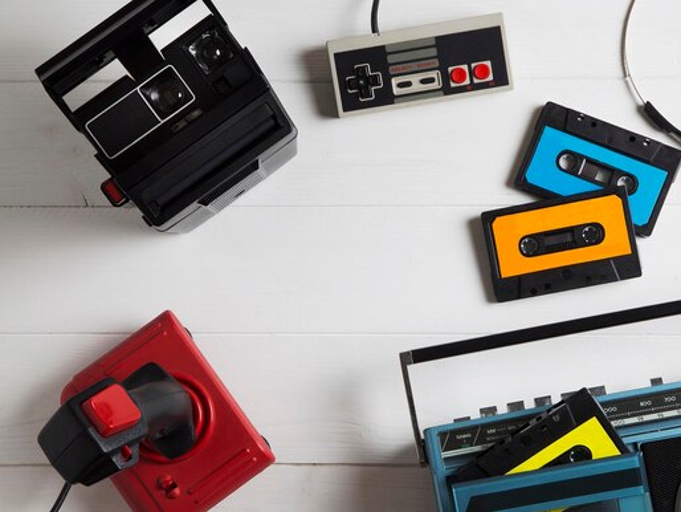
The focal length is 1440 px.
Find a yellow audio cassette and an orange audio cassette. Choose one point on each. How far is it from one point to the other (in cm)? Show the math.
Yellow audio cassette: at (545, 451), depth ~ 86.4 cm
Orange audio cassette: at (561, 244), depth ~ 98.0 cm
Offset in the image plane ~ 12.8 cm
Depth offset = 98.0 - 86.4 = 11.6 cm
Total distance = sqrt(offset in the image plane**2 + depth offset**2) = sqrt(12.8**2 + 11.6**2) = 17.3 cm
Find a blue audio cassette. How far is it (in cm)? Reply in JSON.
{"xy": [598, 162], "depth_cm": 98.9}
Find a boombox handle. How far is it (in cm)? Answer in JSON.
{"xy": [595, 326], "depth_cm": 92.0}
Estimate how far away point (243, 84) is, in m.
0.889
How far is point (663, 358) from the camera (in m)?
0.983
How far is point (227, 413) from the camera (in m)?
0.933
